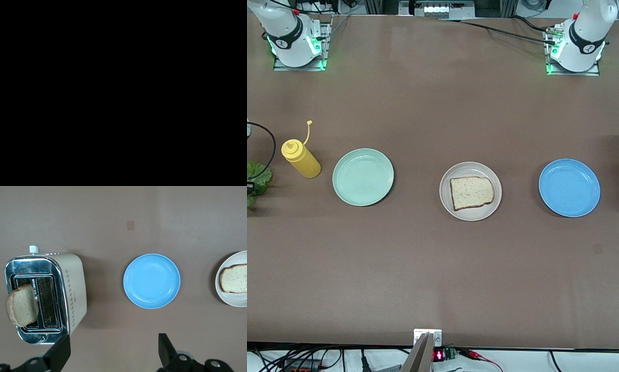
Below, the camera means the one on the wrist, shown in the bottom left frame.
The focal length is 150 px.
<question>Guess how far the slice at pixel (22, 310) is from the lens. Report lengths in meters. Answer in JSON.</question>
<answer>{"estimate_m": 0.374}</answer>
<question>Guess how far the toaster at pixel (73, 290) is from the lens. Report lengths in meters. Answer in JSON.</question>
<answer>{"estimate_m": 0.432}</answer>
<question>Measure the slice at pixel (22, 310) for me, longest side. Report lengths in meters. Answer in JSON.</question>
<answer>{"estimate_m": 0.097}</answer>
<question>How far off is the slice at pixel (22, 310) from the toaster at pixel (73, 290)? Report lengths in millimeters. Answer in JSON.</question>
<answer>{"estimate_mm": 132}</answer>
